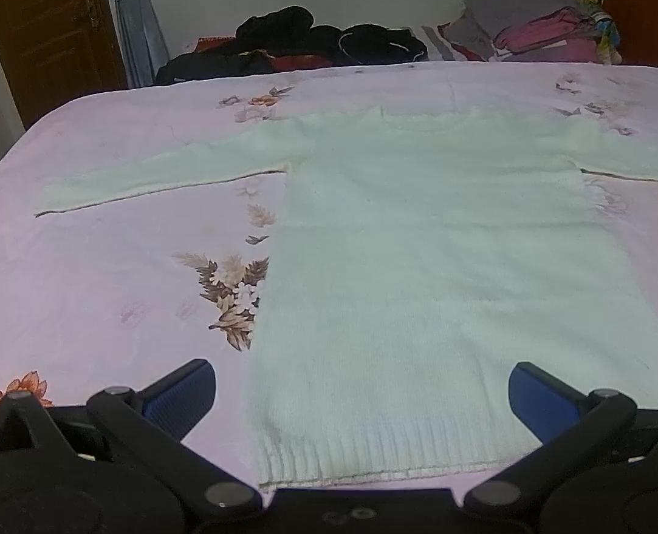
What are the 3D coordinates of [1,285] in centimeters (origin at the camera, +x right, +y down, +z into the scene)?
(-41.2, 2.5, 45.7)

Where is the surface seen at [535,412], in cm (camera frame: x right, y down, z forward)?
(6.0, 4.3, 11.9)

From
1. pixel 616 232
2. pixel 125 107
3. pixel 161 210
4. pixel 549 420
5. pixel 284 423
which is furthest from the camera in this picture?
pixel 125 107

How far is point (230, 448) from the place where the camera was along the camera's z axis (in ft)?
1.000

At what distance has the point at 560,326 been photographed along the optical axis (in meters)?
0.349

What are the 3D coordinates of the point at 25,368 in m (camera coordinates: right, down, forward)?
(-0.301, 0.100, 0.365)

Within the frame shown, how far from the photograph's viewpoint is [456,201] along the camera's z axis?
0.492 metres

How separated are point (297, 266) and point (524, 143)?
14.76 inches

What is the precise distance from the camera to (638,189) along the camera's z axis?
48.8 cm

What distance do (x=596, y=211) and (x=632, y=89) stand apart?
48.4cm

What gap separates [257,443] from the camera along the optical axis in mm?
306

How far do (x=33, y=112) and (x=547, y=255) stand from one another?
9.645ft

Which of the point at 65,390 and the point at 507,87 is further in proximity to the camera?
the point at 507,87

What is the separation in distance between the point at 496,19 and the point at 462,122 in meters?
1.332

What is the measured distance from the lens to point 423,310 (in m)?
0.382

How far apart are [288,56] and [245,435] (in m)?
1.483

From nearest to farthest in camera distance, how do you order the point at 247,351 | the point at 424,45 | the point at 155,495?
the point at 155,495 < the point at 247,351 < the point at 424,45

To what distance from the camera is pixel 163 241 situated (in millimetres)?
491

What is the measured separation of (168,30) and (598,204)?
7.432 ft

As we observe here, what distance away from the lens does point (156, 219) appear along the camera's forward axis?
527mm

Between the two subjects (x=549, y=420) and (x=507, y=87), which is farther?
(x=507, y=87)

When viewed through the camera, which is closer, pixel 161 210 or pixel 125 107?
pixel 161 210

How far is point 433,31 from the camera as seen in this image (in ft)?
6.332
